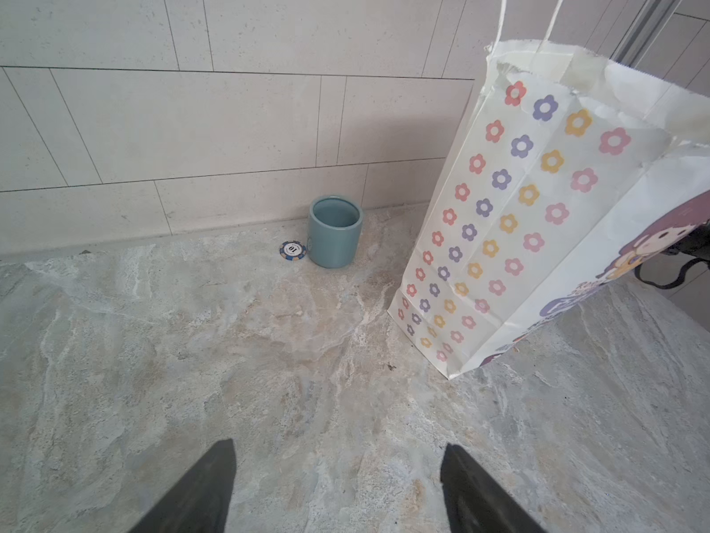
The camera is separated from the point at 45,91 by 31 centimeters.
In the real scene, the point at 45,91 and the point at 82,94 are separated by 3 centimeters, point to point.
The point at 694,20 appears at a camera distance of 55 centimeters.
